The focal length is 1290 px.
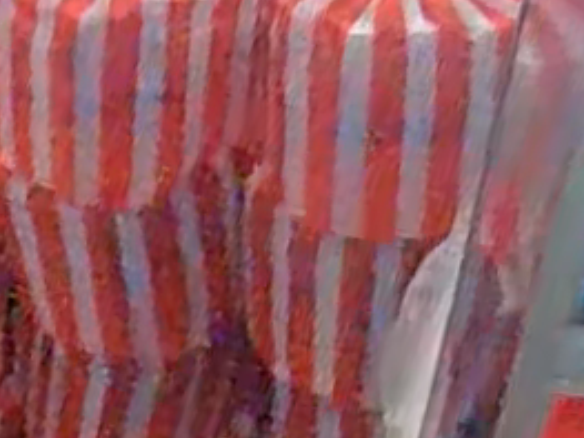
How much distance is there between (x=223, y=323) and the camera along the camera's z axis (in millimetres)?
1398

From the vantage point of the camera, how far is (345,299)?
1350 millimetres

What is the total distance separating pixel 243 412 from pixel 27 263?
28.5 centimetres

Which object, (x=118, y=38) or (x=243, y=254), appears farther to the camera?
(x=243, y=254)

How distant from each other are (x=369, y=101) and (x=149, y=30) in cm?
22.5

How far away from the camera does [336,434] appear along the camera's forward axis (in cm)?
139.9

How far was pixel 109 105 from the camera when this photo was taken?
1.273 m

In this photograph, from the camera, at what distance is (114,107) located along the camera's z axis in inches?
50.12

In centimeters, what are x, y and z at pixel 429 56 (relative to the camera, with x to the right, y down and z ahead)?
(12.3, -14.6, 117.5)

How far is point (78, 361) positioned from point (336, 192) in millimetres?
359

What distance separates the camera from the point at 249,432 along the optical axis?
1417 millimetres

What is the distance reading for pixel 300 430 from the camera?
1.407 m

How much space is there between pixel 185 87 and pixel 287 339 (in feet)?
0.969

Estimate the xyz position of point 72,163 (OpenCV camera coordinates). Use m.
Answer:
(-0.223, -0.056, 1.306)

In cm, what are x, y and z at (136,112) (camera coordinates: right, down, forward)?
(-15.5, -10.6, 128.2)

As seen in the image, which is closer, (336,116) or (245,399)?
(336,116)

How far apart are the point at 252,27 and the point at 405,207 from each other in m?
0.233

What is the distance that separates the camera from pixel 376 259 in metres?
1.316

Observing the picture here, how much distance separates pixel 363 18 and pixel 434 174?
0.172 meters

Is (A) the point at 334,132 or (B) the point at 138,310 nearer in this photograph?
(A) the point at 334,132

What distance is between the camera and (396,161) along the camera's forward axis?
1.247 meters
